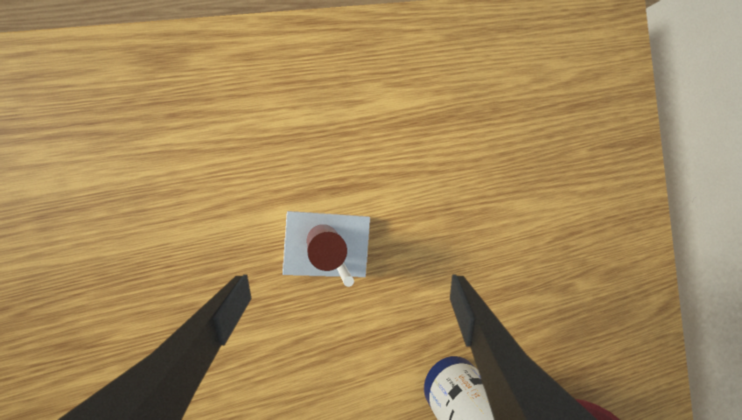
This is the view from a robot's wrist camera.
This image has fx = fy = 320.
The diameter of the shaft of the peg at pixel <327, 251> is 0.03 metres.
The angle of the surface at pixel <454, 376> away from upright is 0 deg.
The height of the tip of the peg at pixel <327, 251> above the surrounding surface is 0.06 metres.
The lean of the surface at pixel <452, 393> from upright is 0 deg.
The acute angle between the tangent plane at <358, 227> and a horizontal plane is 0 deg.
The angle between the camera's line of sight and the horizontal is 78 deg.
